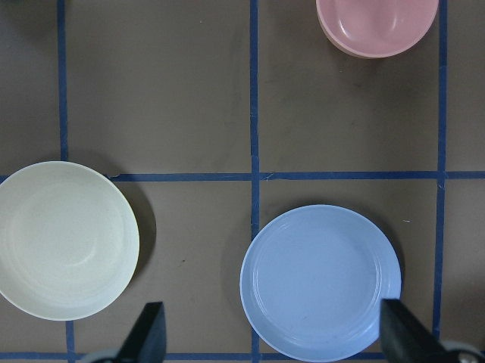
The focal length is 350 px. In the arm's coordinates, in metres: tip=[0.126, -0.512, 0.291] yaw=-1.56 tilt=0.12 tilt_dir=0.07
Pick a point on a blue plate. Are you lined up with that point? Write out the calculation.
Blue plate: pixel (321, 281)
Spot straight below the gripper: (256, 227)
Error right in the picture: about 0.083 m
Error up in the picture: about -0.074 m
Picture right, in the arm's axes = (cos(yaw), sin(yaw)) = (cos(-1.56), sin(-1.56)) = (0.011, -1.000)
Picture up, in the arm's axes = (-sin(yaw), cos(yaw)) = (1.000, 0.011)
Move = error right * picture right + error up * picture up = 0.083 * (0.011, -1.000) + (-0.074) * (1.000, 0.011) = (-0.073, -0.084) m
Target = tip + move = (0.126, -0.512) + (-0.073, -0.084) = (0.053, -0.596) m
Distance to move = sqrt((-0.073)^2 + (-0.084)^2) = 0.111 m
Lined up (within 0.02 m)? 0.111 >= 0.02, so no
